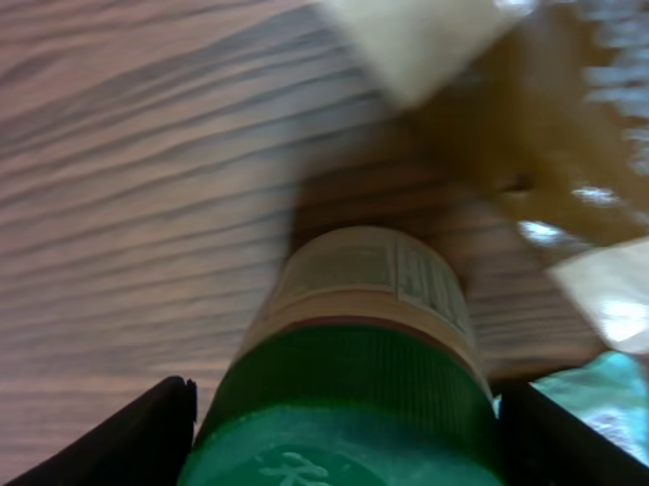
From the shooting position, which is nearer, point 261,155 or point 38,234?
point 261,155

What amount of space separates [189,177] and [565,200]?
118 millimetres

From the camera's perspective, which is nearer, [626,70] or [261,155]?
[626,70]

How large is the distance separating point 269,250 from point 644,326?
0.127m

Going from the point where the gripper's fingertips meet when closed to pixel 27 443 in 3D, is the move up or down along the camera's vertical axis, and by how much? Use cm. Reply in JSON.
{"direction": "down", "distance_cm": 6.0}

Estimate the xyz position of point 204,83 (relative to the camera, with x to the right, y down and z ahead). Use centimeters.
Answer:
(-3.7, -5.0, 13.9)

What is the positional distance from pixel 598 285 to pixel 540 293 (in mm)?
20

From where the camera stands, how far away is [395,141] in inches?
5.35

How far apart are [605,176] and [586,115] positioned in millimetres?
18

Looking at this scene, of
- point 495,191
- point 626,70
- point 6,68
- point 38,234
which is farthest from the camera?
point 38,234

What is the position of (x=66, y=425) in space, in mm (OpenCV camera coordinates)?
(-117, 83, 207)

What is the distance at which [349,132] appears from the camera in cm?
13.7

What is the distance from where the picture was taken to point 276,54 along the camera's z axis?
13.2 centimetres

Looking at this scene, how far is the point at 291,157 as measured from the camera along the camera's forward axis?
143 millimetres

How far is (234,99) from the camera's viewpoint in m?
0.139

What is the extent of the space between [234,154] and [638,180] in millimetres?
117

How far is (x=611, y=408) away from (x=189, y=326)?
0.156 m

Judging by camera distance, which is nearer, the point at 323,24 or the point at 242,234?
the point at 323,24

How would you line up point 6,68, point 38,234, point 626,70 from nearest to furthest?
point 626,70, point 6,68, point 38,234

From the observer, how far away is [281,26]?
0.422ft

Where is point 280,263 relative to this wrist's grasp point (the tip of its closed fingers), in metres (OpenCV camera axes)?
(-0.022, -0.027, 0.064)

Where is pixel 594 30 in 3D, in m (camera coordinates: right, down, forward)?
(0.060, -0.047, 0.092)

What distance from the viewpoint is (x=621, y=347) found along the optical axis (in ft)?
0.468

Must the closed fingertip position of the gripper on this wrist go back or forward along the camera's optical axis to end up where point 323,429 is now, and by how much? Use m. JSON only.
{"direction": "back", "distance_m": 0.028}

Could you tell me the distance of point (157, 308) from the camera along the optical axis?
6.87 inches

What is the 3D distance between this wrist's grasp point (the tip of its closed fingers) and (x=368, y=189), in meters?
0.072

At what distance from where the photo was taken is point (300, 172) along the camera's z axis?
0.145 meters
